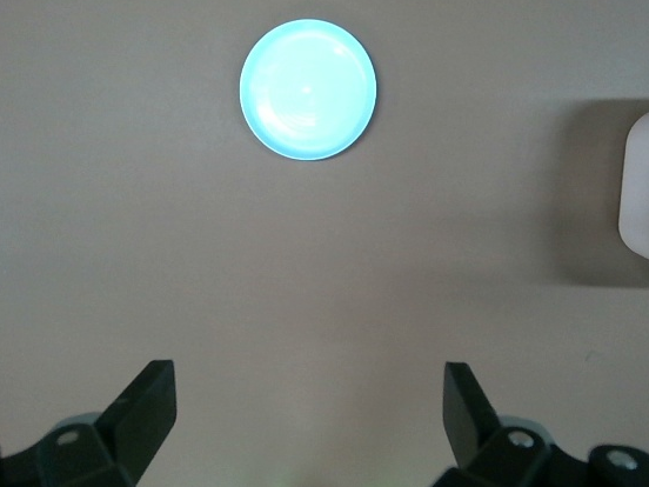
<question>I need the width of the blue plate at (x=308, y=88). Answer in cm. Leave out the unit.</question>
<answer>18.7</answer>
